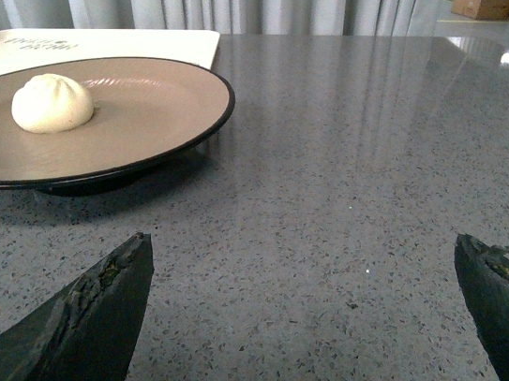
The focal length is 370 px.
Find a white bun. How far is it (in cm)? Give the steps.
Pixel: (52, 104)
Edge pixels: (52, 74), (52, 132)
Size in pixels = 132 − 74 = 58 px
Actual size ≈ 4.6 cm
Depth = focal length × actual size ÷ size in pixels = 370 × 4.6 ÷ 58 = 29.3 cm
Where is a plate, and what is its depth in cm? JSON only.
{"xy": [160, 107], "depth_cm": 32.8}
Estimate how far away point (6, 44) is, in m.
0.602
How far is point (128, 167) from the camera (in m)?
0.203
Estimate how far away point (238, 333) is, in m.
0.170
